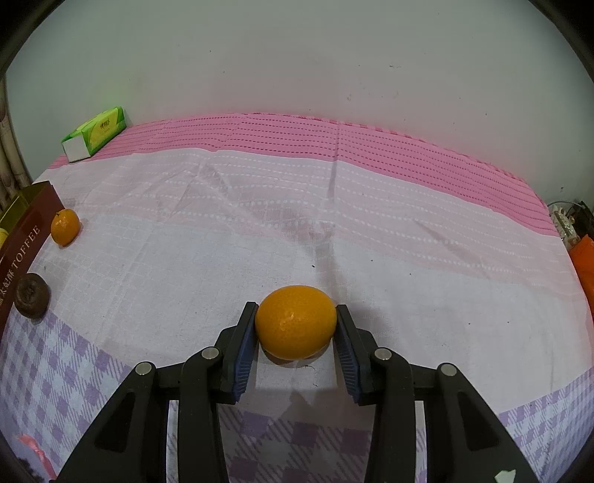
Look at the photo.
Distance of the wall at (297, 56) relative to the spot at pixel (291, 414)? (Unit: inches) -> 16.4 inches.
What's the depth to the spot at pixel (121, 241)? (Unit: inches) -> 6.0 inches.
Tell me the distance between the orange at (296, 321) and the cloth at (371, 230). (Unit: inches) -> 4.3 inches.
